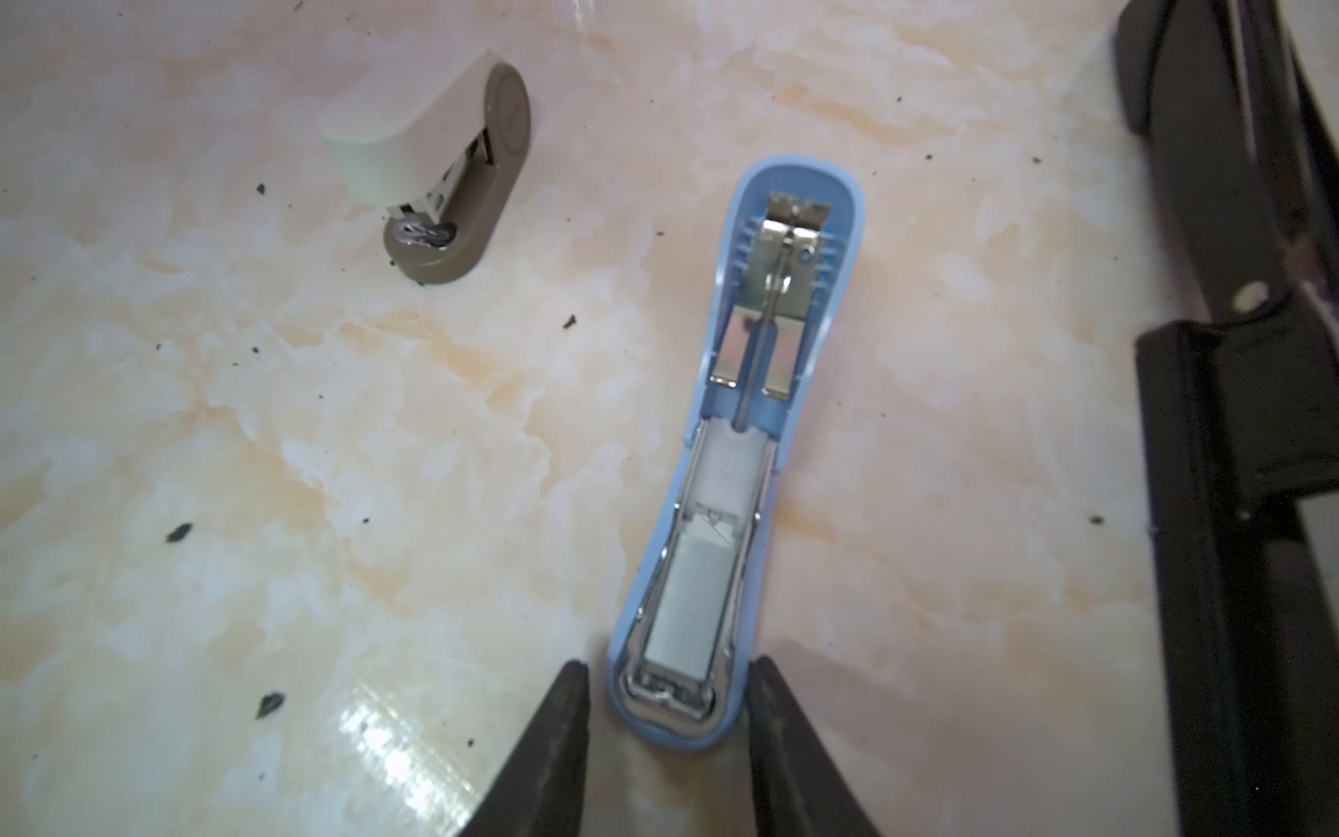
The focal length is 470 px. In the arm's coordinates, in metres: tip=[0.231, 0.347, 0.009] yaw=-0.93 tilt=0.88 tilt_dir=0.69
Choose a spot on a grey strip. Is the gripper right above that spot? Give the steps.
Grey strip: pixel (689, 602)
Going straight down, the gripper lands at: (660, 686)
Gap right in the image ≈ 0.007 m
Gap up in the image ≈ 0.014 m
Image right, in the arm's axes = (cos(yaw), sin(yaw)) = (cos(-0.93), sin(-0.93)) = (0.598, -0.802)
Image up, in the arm's axes = (-sin(yaw), cos(yaw)) = (0.802, 0.598)
Move = gap right × image right + gap up × image up = 0.007 × (0.598, -0.802) + 0.014 × (0.802, 0.598) = (0.015, 0.003) m
New position = tip + move = (0.231, 0.347) + (0.015, 0.003) = (0.246, 0.350) m
Length of the move = √(0.015² + 0.003²) = 0.015 m
Lined up (within 0.02 m)? 0.015 < 0.02, so yes
